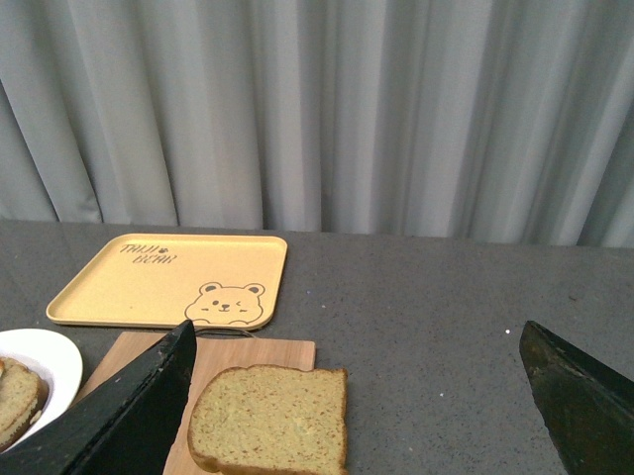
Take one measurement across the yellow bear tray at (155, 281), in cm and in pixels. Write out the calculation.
Actual size: about 30.9 cm
Edge pixels: (73, 278), (279, 283)
Size in the image = sqrt((279 - 73)^2 + (283 - 278)^2) = 206 px
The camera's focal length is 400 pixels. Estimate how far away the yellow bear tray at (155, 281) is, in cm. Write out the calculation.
Depth = focal length * actual size / size in the image = 400 * 30.9 / 206 = 60.0 cm
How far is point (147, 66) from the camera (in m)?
0.61
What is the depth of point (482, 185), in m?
0.70
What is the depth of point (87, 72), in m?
0.58
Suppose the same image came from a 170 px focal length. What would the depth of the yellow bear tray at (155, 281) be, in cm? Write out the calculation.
Depth = focal length * actual size / size in the image = 170 * 30.9 / 206 = 25.5 cm
